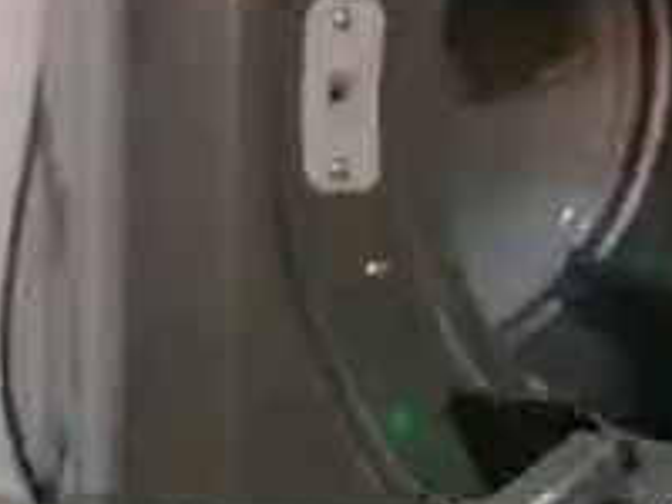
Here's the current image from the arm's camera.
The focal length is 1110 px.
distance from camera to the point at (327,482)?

50.4 cm

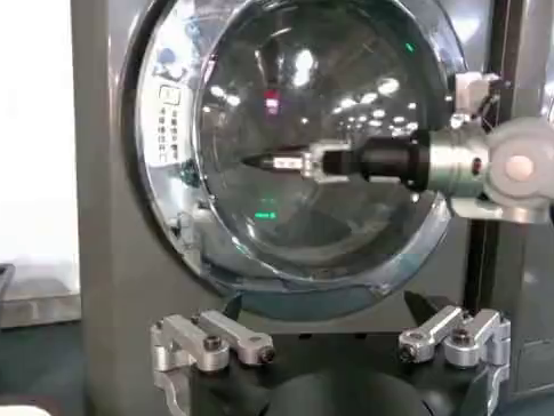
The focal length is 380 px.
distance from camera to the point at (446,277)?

72.4 cm

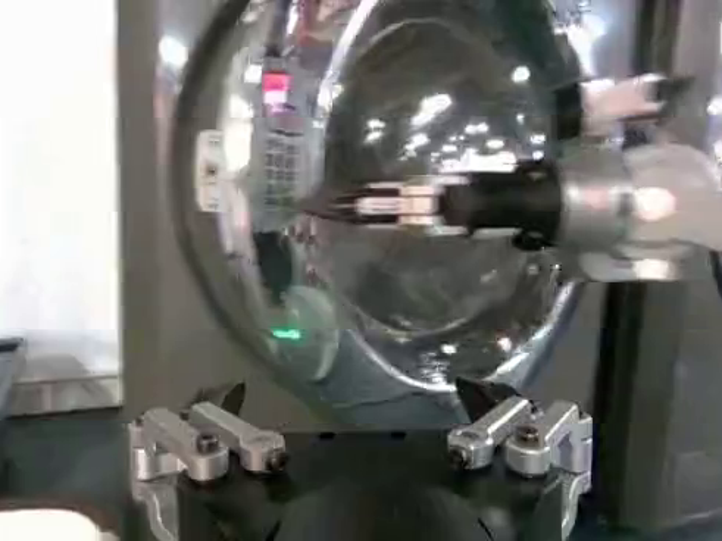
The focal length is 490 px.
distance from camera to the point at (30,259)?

105.9 cm

